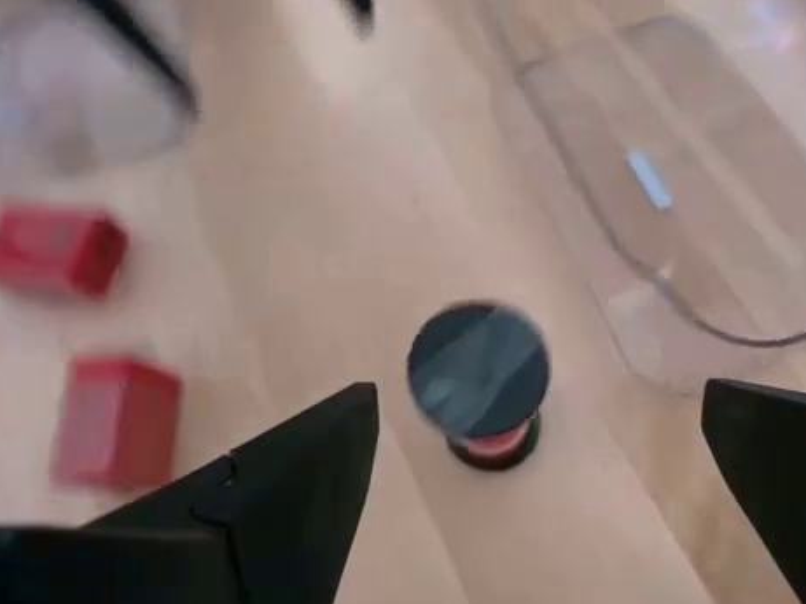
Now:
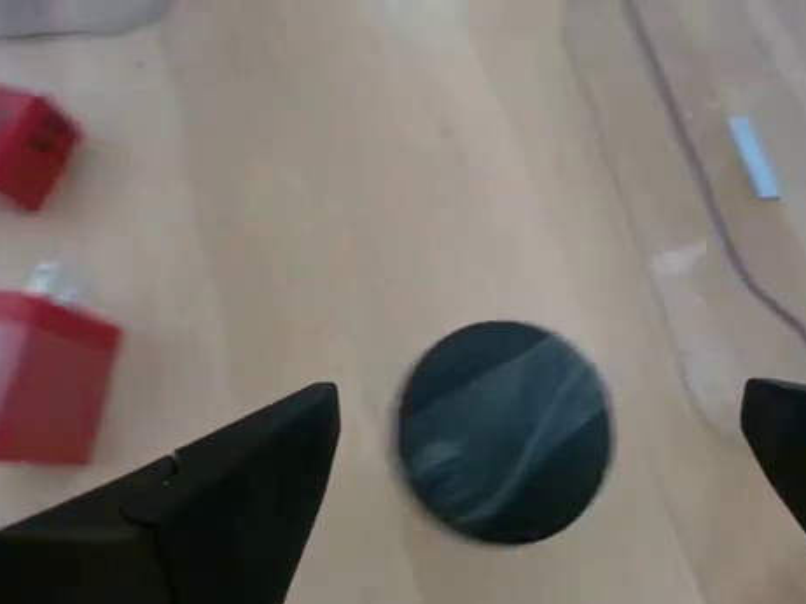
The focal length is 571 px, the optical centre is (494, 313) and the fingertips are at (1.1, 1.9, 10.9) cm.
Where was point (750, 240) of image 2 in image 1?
[654, 243]
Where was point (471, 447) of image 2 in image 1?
[457, 382]
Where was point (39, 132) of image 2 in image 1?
[101, 240]
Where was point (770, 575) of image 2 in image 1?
[707, 485]
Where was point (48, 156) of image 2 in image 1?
[106, 258]
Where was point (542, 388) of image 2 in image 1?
[498, 339]
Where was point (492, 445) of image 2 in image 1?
[471, 380]
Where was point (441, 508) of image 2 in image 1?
[445, 422]
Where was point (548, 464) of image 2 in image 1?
[508, 384]
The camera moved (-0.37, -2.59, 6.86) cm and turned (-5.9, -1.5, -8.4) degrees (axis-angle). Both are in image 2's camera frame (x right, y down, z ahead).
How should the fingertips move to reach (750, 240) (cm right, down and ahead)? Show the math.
In image 1: (654, 243)
Lens distortion: small
Corrected for the turn = (654, 243) rotated by (5.9, 1.5, 8.4) degrees = (686, 208)
Parallax in x = 686 - 750 = -64 px
Pixels from centre = 686 - 494 = 192 px
Depth = (focal length * move right - pixels from centre * move ahead) / parallax = (571 * (-0.37) - 192 * 6.86) / (-64) = (-211.27 - 1317.12) / (-64) = -1528.39 / (-64) = 23.9 cm
Right of the camera = (x - centre x) * depth / focal length = (750 - 494) * 23.9 / 571 = 10.7 cm
Down from the camera = (y - centre y) * depth / focal length = (240 - 313) * 23.9 / 571 = -3.1 cm
Offset = (right, down, depth) - fingertips = (10.7, -3.1, 23.9) - (1.1, 1.9, 10.9) = (9.6, -5.0, 13.0) cm
Would the fingertips close on that exact spot? no
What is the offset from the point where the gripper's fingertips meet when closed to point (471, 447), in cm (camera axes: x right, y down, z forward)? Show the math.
In image 1: (457, 382)
Lens distortion: small
Corrected for the turn = (457, 382) rotated by (5.9, 1.5, 8.4) degrees = (467, 318)
Parallax in y = 318 - 447 = -129 px
Pixels from centre = 318 - 313 = 5 px
Depth = (focal length * move down - pixels from centre * move ahead) / parallax = (571 * (-2.59) - 5 * 6.86) / (-129) = (-1478.89 - 34.3) / (-129) = -1513.19 / (-129) = 11.7 cm
Right of the camera = (x - centre x) * depth / focal length = (471 - 494) * 11.7 / 571 = -0.5 cm
Down from the camera = (y - centre y) * depth / focal length = (447 - 313) * 11.7 / 571 = 2.7 cm
Offset = (right, down, depth) - fingertips = (-0.5, 2.7, 11.7) - (1.1, 1.9, 10.9) = (-1.6, 0.8, 0.8) cm
Would the fingertips close on that exact spot? maybe
